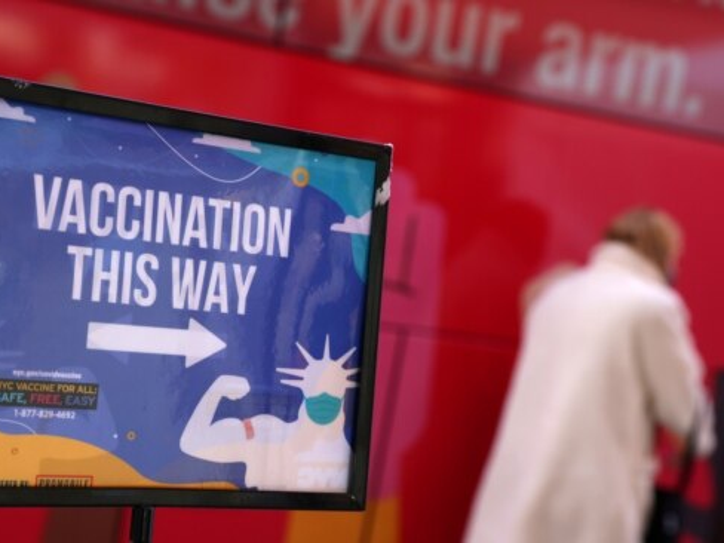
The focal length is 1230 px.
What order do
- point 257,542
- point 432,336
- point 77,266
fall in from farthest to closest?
point 432,336 > point 257,542 > point 77,266

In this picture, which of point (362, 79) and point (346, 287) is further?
point (362, 79)

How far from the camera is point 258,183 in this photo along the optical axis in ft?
3.74

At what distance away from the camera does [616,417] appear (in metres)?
2.71

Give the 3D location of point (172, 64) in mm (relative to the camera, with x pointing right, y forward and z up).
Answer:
(-416, 2703, 455)

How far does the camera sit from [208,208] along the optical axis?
111cm

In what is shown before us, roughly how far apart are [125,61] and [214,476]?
172cm

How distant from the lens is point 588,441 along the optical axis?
2682 millimetres

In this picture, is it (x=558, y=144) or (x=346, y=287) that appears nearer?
(x=346, y=287)

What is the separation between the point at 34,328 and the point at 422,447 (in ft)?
6.65

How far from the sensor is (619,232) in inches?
112

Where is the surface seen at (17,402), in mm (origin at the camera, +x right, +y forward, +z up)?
(-289, 1027, -110)

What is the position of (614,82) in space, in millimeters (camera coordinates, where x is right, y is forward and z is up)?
(641, 3143, 480)

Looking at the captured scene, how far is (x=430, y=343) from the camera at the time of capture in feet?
9.75

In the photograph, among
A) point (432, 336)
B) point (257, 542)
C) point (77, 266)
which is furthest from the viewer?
point (432, 336)

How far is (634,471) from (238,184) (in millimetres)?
1810

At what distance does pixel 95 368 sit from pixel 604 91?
90.7 inches

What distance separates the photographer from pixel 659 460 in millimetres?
3215

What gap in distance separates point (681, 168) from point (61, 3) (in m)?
1.64

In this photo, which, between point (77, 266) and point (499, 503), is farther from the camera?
point (499, 503)

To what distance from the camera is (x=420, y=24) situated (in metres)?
2.92

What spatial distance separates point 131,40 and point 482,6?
2.86 feet

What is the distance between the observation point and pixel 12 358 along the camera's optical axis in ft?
3.37
